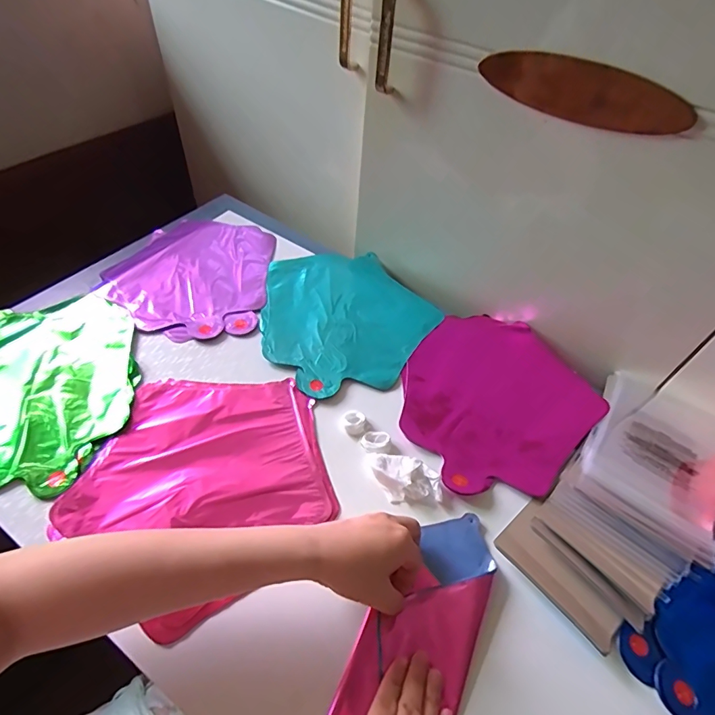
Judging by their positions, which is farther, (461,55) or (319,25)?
(319,25)

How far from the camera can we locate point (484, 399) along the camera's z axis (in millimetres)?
526

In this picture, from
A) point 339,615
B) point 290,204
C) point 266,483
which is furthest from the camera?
point 290,204

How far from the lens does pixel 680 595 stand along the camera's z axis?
1.353ft

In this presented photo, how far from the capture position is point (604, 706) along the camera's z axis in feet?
1.17

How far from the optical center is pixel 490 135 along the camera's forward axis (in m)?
0.60

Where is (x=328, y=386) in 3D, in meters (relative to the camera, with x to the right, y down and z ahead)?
(-0.033, 0.033, 0.525)

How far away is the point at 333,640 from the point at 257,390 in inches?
10.22

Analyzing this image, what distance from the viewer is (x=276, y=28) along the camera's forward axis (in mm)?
915

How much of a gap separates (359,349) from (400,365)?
57 mm

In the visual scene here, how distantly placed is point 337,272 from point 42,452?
0.42 metres

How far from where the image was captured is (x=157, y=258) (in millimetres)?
660

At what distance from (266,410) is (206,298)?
0.652 feet

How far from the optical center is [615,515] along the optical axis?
435mm

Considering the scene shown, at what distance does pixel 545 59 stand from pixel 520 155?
200 mm

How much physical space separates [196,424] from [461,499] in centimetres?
28.7

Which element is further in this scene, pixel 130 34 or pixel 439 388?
pixel 130 34

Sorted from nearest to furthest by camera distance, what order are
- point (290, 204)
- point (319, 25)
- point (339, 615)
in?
point (339, 615), point (319, 25), point (290, 204)

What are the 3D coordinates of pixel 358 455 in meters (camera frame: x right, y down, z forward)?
(0.001, 0.103, 0.475)

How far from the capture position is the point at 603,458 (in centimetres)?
46.9

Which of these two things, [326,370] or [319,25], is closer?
[326,370]

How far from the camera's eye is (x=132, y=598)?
302 mm

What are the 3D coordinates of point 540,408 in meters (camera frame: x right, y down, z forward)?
(0.213, 0.059, 0.524)
